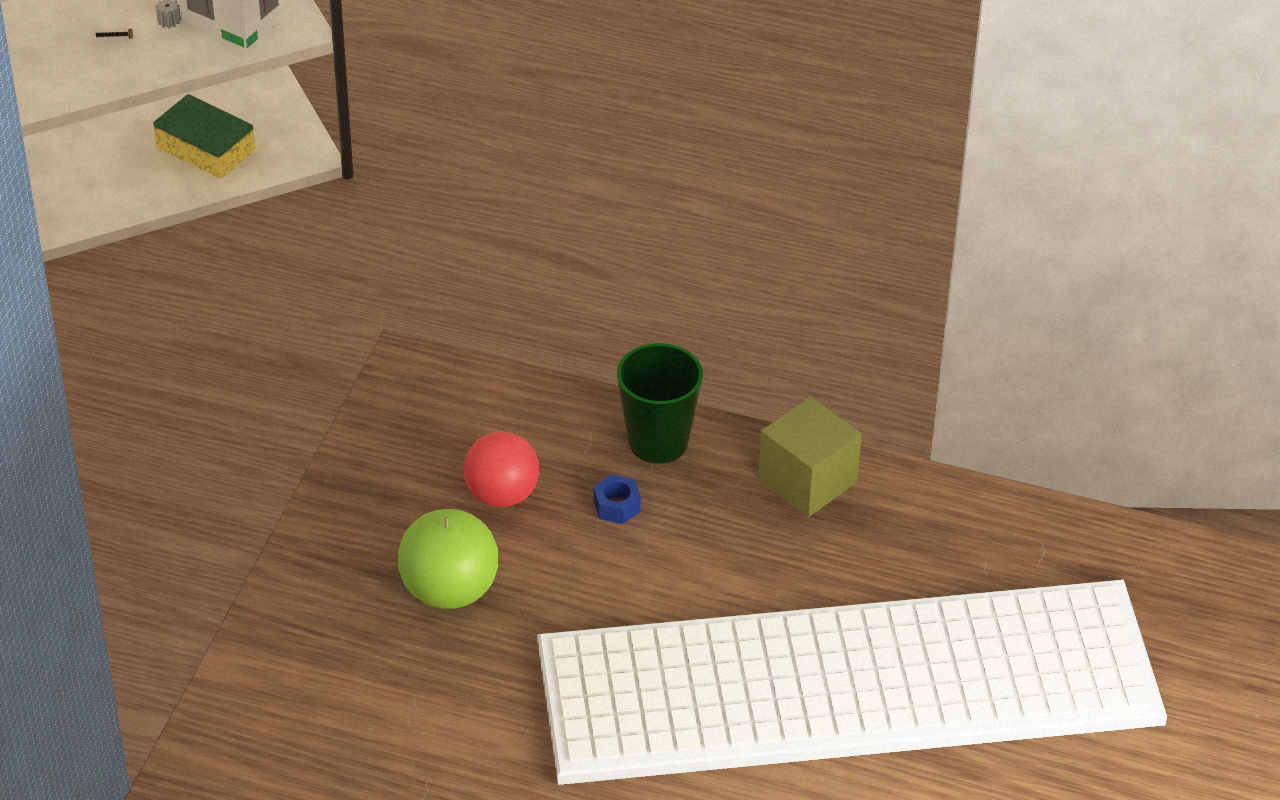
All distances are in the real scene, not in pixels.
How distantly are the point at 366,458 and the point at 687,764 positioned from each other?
38.8 centimetres

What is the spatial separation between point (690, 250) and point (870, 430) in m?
0.35

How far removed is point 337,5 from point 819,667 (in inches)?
60.73

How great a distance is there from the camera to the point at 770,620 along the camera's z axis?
232.4 cm

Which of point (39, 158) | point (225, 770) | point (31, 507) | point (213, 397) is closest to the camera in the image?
point (225, 770)

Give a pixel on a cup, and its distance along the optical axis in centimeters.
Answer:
[659,399], 247.1 centimeters

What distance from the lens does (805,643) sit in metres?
2.31

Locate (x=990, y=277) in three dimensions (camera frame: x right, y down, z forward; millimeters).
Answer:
(350, -122, 3204)

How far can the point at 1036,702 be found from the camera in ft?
7.46

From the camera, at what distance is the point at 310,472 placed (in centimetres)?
244.6

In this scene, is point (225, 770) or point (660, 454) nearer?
point (225, 770)

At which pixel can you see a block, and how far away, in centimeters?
(809, 456), 239.0 centimeters

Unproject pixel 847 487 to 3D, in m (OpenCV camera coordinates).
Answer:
(0.158, 0.067, 2.438)

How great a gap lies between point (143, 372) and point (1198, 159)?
120.9cm

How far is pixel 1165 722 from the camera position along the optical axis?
2277 mm

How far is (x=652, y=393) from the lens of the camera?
2.47 metres

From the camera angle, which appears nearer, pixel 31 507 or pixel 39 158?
pixel 31 507

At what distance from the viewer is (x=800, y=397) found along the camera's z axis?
3.56m

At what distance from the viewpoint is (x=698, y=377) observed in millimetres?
2421
